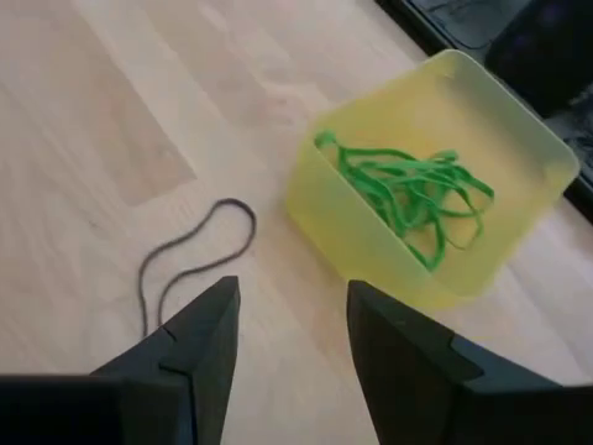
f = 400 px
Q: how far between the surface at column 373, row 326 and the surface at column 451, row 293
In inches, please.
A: Straight line: 5.0 inches.
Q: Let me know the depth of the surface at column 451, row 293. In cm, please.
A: Roughly 20.1 centimetres.
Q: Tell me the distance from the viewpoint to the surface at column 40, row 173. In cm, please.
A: I'd estimate 21.8 centimetres.
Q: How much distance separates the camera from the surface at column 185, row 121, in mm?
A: The surface at column 185, row 121 sits about 274 millimetres away.
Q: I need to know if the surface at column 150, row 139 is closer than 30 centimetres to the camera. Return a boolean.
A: true
